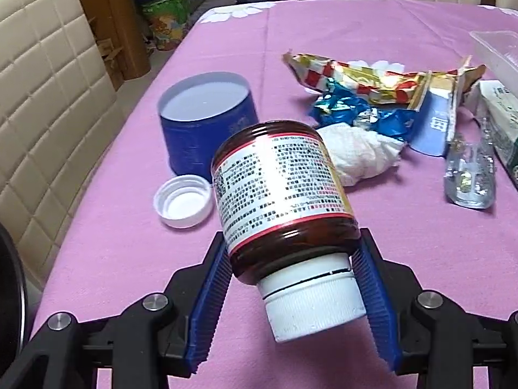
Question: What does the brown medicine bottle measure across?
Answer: I'd estimate 40 millimeters.

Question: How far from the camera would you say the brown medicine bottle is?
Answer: Maybe 92 millimeters.

